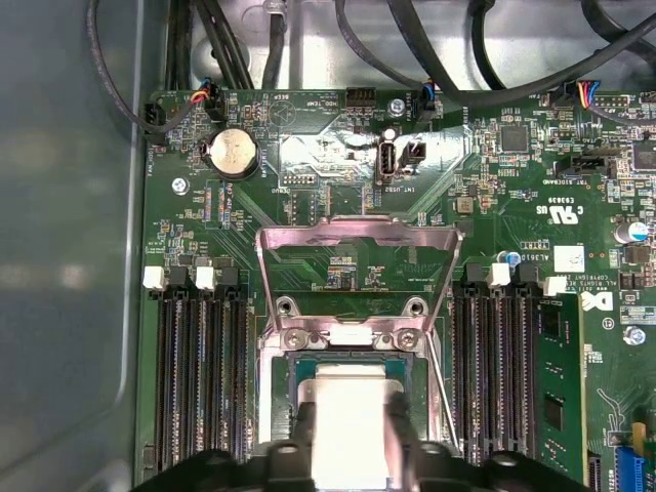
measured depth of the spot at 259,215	17.8 cm
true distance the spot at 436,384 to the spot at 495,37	16.7 cm
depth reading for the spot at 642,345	17.2 cm
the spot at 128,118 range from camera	17.0 cm
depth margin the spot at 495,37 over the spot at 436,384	2.7 cm
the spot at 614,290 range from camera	17.4 cm
